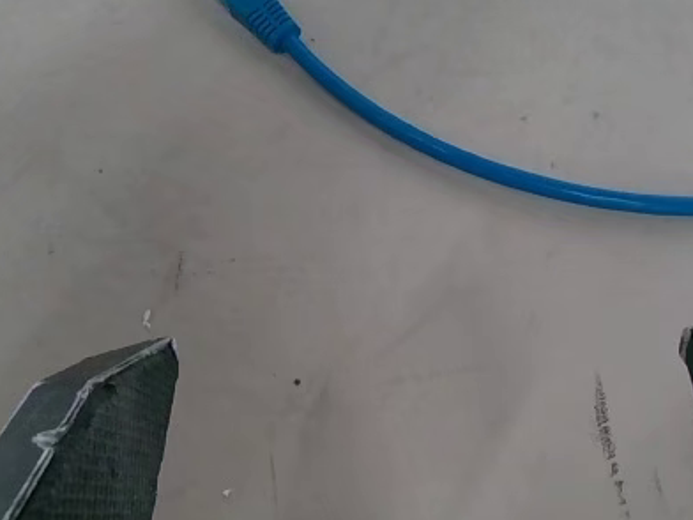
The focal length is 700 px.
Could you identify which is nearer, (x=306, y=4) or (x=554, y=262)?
(x=554, y=262)

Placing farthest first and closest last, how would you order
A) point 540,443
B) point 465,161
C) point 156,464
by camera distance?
1. point 465,161
2. point 540,443
3. point 156,464

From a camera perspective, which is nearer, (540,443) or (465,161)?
(540,443)

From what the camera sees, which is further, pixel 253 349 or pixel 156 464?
pixel 253 349

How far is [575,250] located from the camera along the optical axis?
0.524ft

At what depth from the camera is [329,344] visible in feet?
0.487

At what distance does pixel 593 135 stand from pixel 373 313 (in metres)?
0.076

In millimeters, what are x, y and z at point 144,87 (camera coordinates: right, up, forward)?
(-52, 45, 183)

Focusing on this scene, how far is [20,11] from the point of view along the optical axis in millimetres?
197

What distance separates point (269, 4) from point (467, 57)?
0.056 meters

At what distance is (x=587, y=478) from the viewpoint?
13.4 centimetres

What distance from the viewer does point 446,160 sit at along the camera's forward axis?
17.2 centimetres

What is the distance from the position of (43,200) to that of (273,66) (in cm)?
6.7

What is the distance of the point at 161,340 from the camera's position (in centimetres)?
9.7

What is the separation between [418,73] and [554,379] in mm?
89

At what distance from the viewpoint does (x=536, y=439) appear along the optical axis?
0.138 meters

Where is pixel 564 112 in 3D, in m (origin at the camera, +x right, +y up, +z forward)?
(0.057, 0.039, 0.181)

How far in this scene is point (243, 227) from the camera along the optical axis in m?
0.163

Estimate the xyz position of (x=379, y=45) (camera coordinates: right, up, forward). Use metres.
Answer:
(0.009, 0.059, 0.192)

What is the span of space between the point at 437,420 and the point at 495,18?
120mm

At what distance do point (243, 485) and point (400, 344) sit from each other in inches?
1.71

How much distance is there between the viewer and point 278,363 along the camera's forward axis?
0.478ft

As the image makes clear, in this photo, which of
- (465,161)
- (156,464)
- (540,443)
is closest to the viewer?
(156,464)
